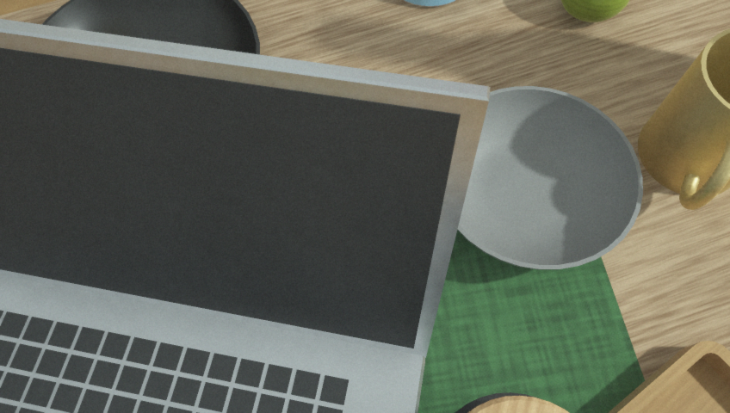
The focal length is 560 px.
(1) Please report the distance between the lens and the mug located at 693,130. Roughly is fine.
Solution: 37 cm.
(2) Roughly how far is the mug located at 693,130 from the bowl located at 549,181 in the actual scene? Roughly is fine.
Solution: 10 cm.
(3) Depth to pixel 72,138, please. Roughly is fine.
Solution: 26 cm.
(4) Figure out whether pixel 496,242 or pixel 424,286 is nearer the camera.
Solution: Pixel 424,286.
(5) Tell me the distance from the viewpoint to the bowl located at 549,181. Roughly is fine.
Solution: 43 cm.
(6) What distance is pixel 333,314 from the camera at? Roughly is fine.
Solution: 35 cm.
